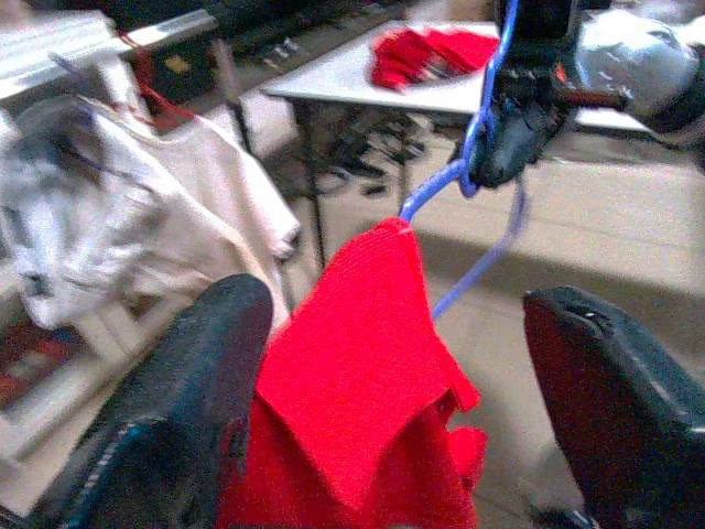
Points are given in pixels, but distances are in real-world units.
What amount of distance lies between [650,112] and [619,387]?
0.34 meters

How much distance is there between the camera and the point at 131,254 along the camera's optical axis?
1.987 ft

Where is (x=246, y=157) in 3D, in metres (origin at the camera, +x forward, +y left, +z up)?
(0.696, 0.168, 0.172)

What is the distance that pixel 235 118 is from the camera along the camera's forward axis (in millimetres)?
847

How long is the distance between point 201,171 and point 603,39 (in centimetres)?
58.2

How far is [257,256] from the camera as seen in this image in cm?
75.8

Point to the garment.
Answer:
[354,374]

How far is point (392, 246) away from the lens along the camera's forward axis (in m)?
0.13

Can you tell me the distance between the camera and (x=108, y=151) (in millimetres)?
602

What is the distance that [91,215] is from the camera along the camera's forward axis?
0.71 meters

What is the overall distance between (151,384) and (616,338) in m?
0.07

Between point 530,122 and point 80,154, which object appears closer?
point 530,122

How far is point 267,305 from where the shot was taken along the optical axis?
96 mm

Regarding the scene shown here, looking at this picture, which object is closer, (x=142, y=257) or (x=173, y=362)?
(x=173, y=362)

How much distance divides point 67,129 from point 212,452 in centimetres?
73.2

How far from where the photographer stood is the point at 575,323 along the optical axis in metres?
0.08

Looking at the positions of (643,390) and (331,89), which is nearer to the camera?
(643,390)

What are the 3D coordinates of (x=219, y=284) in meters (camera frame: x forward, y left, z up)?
(0.095, 0.029, -0.004)
